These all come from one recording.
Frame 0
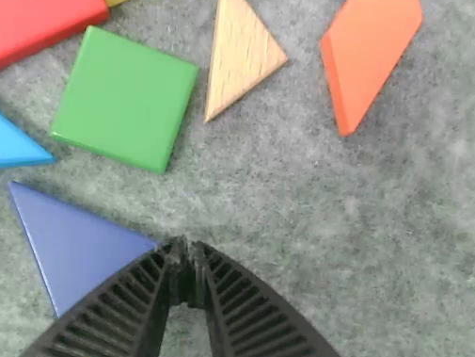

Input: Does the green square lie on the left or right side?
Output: left
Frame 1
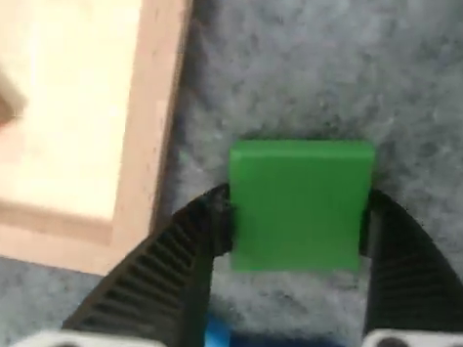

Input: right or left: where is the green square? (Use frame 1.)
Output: right
